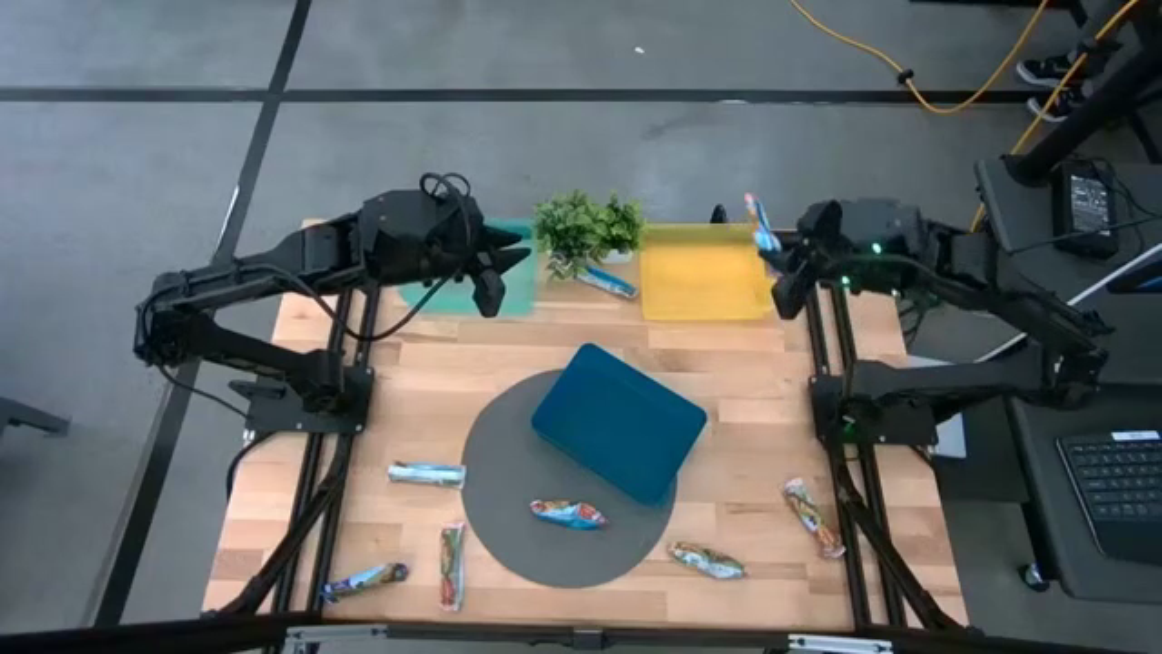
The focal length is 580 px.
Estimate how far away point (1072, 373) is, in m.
0.675
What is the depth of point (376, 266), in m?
0.653
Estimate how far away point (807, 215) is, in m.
0.698
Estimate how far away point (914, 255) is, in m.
0.623
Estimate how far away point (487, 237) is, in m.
0.759
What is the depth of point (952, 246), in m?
0.622
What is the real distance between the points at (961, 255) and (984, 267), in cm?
2.5
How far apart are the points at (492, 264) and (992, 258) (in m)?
0.553
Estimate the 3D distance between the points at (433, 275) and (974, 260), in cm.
59.7
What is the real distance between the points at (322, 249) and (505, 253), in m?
0.216
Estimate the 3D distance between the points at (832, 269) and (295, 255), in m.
0.626
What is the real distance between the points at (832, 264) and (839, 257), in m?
0.013
